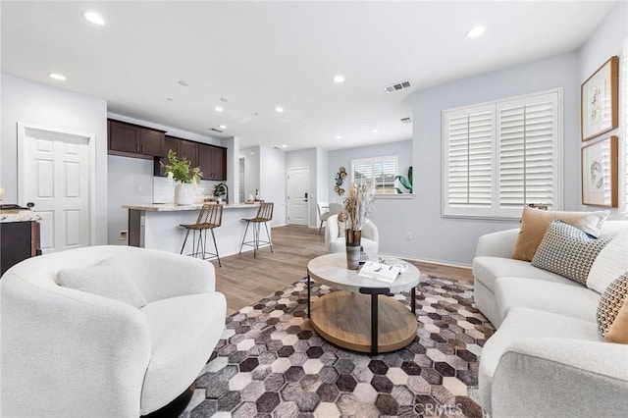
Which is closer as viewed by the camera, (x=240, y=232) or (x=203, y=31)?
(x=203, y=31)

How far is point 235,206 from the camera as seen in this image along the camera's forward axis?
4.18m

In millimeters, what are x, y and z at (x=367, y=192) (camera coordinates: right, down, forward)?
(415, -126, 1828)

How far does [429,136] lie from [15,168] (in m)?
5.84

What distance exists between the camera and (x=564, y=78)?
2.74m

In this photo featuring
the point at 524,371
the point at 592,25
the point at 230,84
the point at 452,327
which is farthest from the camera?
the point at 230,84

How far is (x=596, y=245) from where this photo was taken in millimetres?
1483

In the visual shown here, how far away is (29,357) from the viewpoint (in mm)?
823

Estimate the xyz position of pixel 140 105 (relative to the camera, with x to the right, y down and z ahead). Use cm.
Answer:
(-308, -184, 419)

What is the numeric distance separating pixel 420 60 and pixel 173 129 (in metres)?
5.42

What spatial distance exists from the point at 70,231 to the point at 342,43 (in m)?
4.83

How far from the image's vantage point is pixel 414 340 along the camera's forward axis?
1679 millimetres

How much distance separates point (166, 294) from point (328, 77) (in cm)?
312

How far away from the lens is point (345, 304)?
6.71 ft

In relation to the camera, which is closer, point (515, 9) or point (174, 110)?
point (515, 9)

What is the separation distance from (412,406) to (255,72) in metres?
3.60

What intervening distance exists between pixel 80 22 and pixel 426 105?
4.12 m

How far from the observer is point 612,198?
6.78 feet

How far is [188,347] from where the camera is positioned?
100 centimetres

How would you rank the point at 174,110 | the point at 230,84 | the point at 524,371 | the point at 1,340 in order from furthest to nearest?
1. the point at 174,110
2. the point at 230,84
3. the point at 1,340
4. the point at 524,371

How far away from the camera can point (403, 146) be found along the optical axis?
7.04m

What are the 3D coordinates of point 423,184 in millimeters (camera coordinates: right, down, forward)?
(1691, -371, 3643)

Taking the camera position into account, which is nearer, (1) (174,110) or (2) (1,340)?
(2) (1,340)
